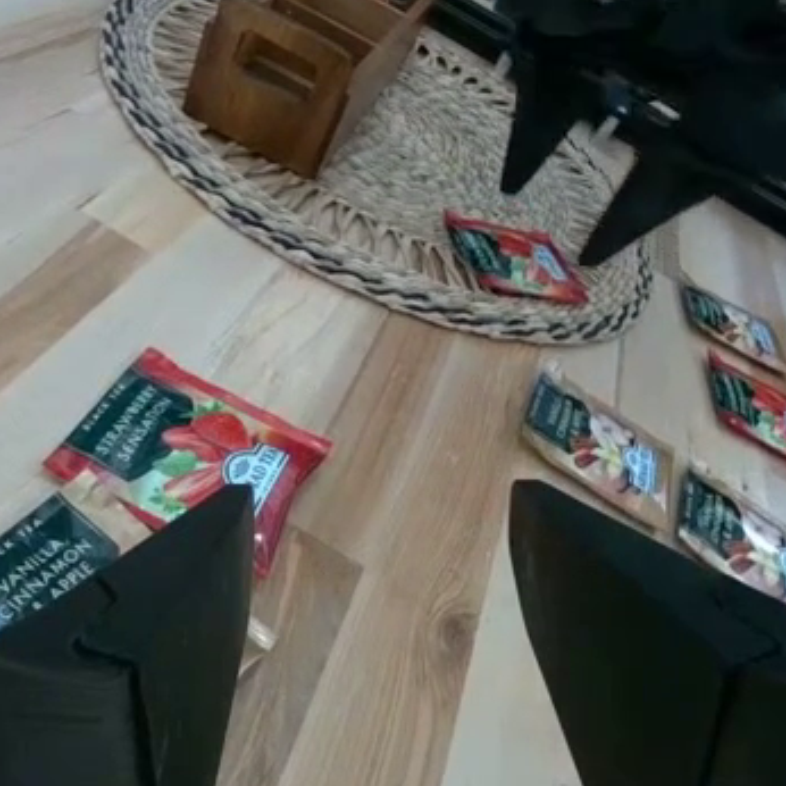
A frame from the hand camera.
end effector lateral offset to the red sachet at (171, 439) = left 6cm
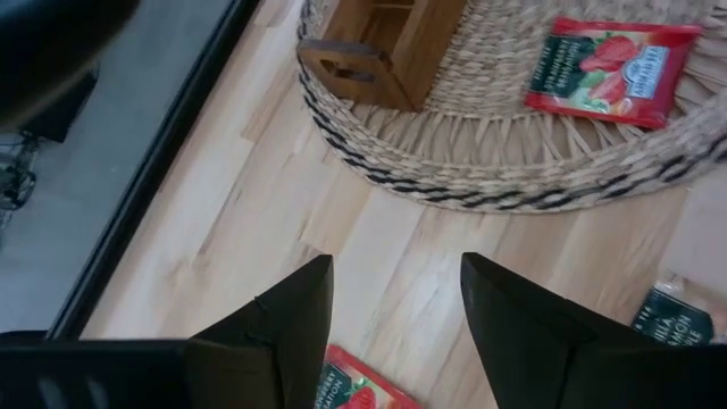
end effector lateral offset to the red sachet at (609, 68) = right 14cm
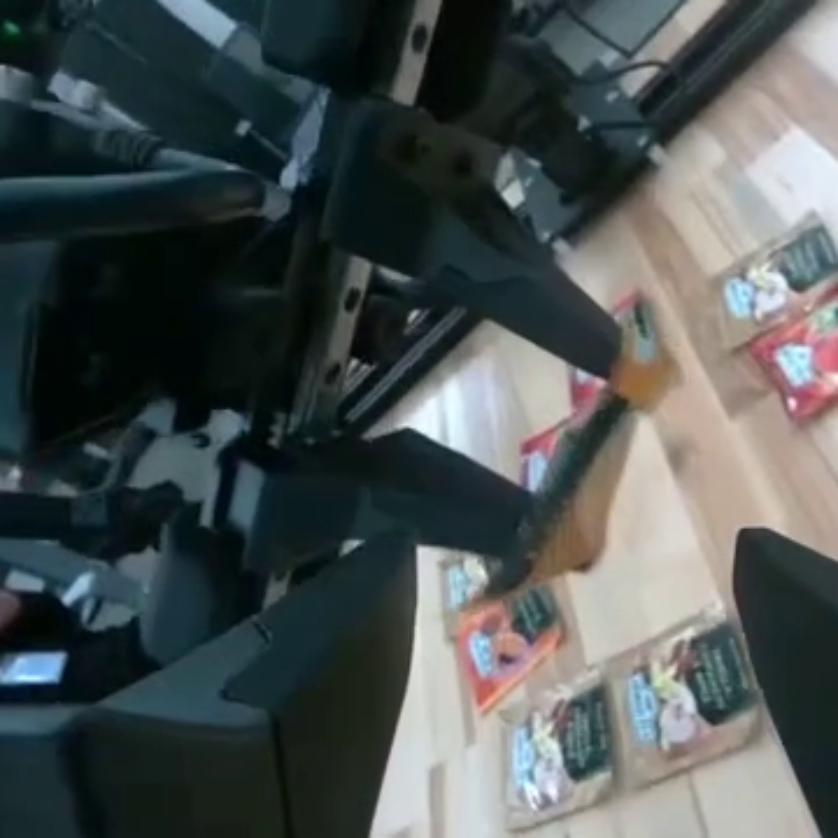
end effector lateral offset to the red tea sachet at (820, 357) = right 15cm
